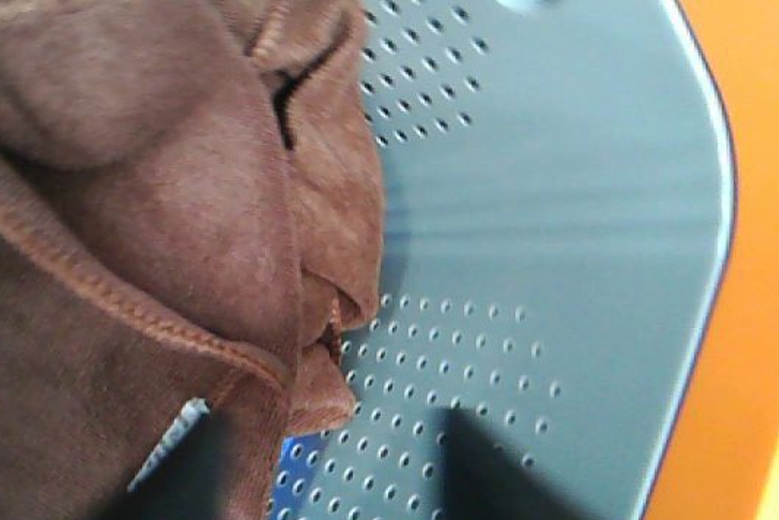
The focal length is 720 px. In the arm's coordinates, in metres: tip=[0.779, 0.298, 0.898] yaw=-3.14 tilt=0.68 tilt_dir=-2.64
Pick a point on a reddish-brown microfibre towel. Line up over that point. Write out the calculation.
Reddish-brown microfibre towel: pixel (122, 176)
Going straight down, the gripper lands at: (131, 373)
Error right in the picture: about 0.001 m
Error up in the picture: about 0.052 m
Picture right, in the arm's axes = (cos(yaw), sin(yaw)) = (cos(-3.14), sin(-3.14)) = (-1.000, -0.002)
Picture up, in the arm's axes = (-sin(yaw), cos(yaw)) = (0.002, -1.000)
Move = error right * picture right + error up * picture up = 0.001 * (-1.000, -0.002) + 0.052 * (0.002, -1.000) = (-0.001, -0.052) m
Goal = tip + move = (0.779, 0.298) + (-0.001, -0.052) = (0.778, 0.246) m
Distance to move = sqrt((-0.001)^2 + (-0.052)^2) = 0.052 m
Lined up already (within 0.02 m)? 0.052 >= 0.02, so no
